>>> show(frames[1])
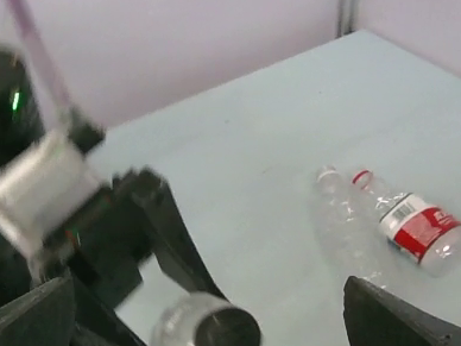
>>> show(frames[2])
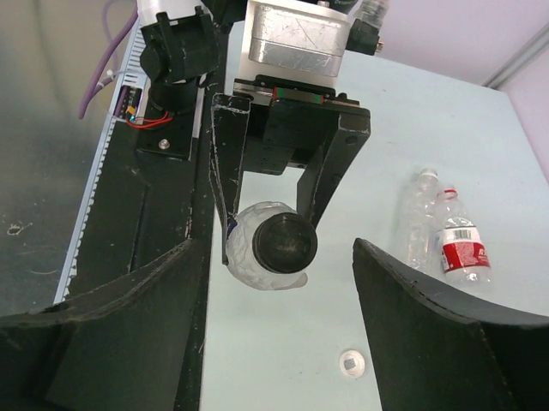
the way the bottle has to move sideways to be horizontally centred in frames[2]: left.
